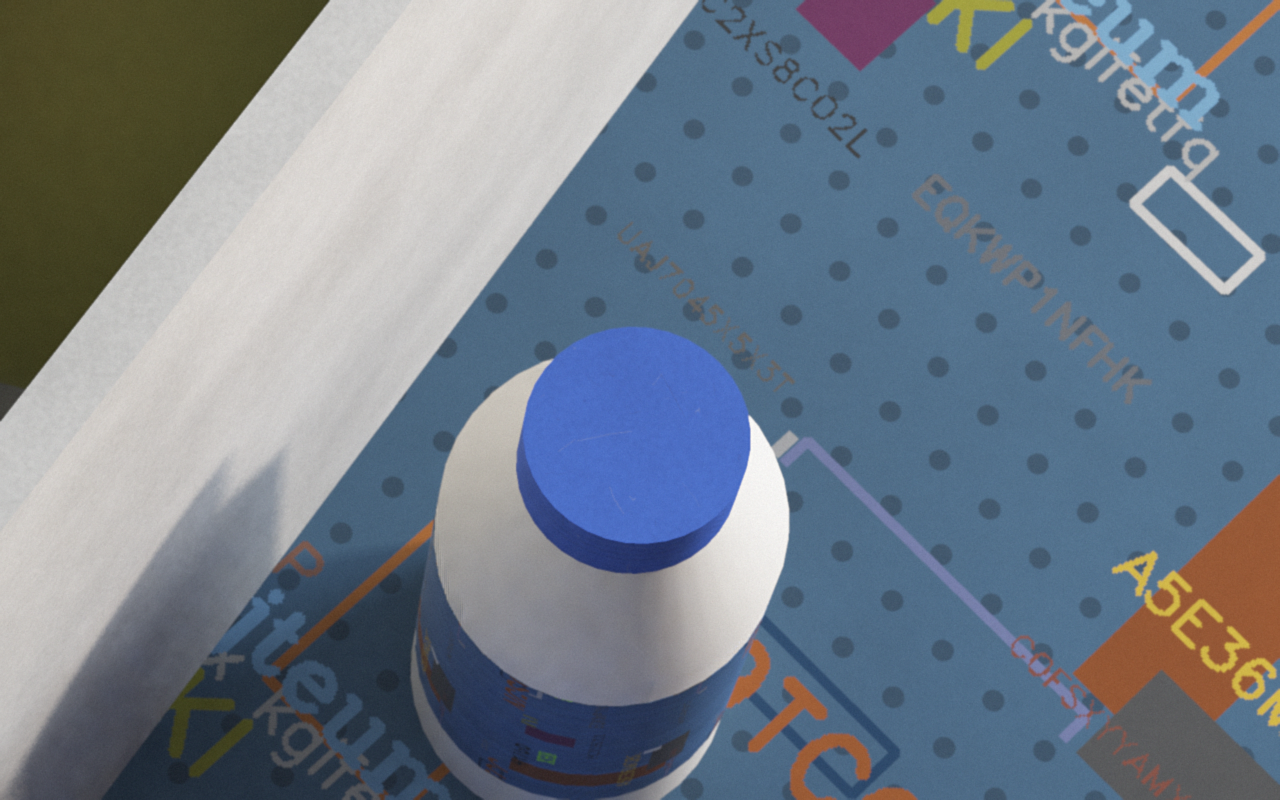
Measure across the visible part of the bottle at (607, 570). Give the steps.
Physical size ≈ 4.7 cm
Endpoints: (431, 539), (769, 599)
Size in pixels = sqrt((769 - 431)^2 + (599 - 539)^2) = 343 px
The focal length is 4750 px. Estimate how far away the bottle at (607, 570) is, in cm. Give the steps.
Distance = focal length * physical size / size in pixels = 4750 * 4.7 / 343 = 65.1 cm
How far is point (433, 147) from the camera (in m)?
0.639
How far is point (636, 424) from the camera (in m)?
0.621
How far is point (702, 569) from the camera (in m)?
0.635
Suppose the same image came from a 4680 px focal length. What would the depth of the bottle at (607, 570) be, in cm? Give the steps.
Distance = focal length * physical size / size in pixels = 4680 * 4.7 / 343 = 64.1 cm
